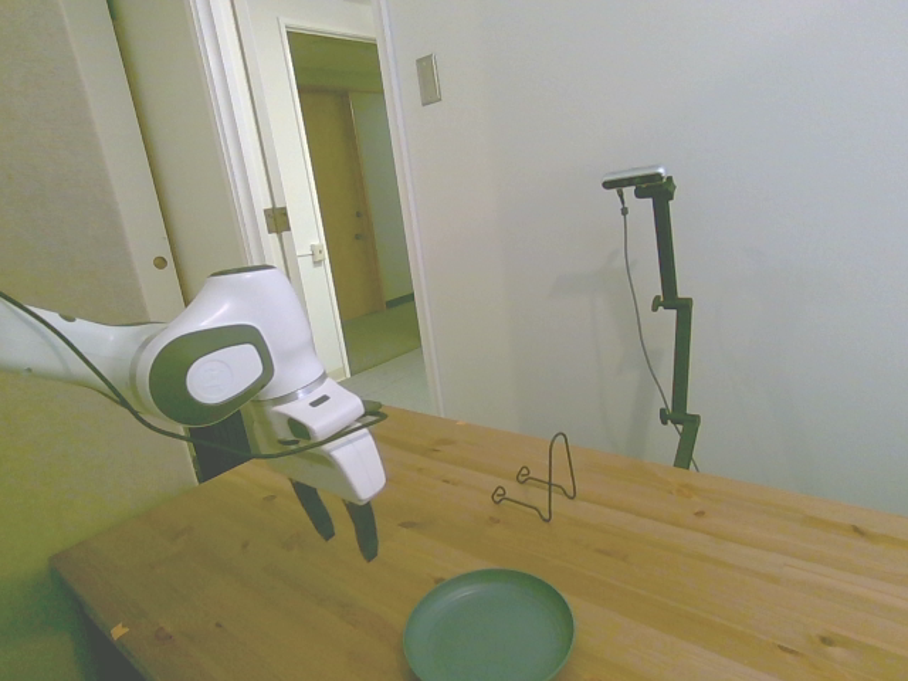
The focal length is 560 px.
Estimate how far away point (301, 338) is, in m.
0.567
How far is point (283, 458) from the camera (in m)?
0.653
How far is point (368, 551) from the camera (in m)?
0.625
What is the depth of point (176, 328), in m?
0.498
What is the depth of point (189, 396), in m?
0.479
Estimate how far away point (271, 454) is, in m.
0.672
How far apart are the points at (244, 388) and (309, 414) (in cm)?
7.1
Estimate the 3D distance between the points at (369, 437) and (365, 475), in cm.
3.8
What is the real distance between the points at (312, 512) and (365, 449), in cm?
17.3
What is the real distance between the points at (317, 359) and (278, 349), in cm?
5.1
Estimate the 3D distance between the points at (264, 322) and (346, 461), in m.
0.157
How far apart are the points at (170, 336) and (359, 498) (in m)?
0.234
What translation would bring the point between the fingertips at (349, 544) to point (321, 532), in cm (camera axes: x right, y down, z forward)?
-3.8, -0.7, 1.8
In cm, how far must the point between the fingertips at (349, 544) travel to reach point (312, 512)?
5.9
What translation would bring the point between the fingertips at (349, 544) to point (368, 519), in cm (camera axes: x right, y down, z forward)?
3.0, -4.5, -5.1
